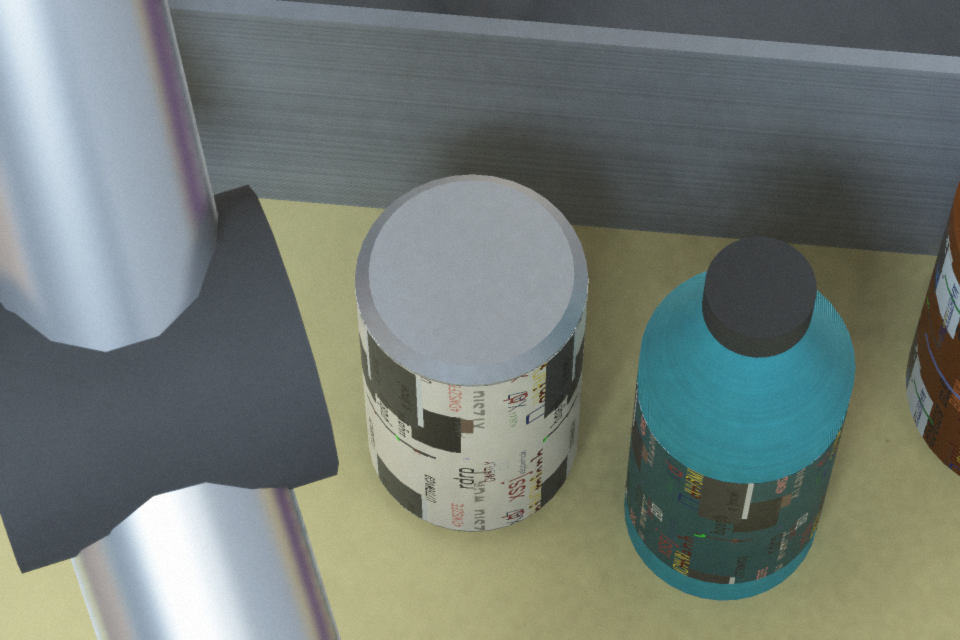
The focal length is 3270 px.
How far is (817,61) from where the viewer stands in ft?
3.124

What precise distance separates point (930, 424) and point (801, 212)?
3.19 inches

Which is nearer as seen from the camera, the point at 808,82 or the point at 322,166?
the point at 808,82

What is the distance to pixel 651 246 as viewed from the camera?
3.480 ft

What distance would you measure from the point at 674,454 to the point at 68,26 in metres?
0.419

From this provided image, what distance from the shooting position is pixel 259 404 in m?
0.564

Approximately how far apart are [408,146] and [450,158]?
0.014m

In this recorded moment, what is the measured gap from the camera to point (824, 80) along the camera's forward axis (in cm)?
96.2

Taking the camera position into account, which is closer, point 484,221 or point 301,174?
point 484,221

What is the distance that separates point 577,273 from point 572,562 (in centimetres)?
12.8

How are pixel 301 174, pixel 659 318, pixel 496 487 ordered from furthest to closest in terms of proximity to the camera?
pixel 301 174 → pixel 496 487 → pixel 659 318

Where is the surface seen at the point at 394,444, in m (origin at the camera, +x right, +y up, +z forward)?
(-0.025, -0.037, 0.976)

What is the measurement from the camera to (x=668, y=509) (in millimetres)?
960

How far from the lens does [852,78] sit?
0.959 metres

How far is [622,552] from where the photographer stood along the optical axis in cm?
101.7

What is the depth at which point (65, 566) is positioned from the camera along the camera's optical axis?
1.015 meters

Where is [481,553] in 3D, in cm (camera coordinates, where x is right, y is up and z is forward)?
(0.0, -7.3, 101.6)
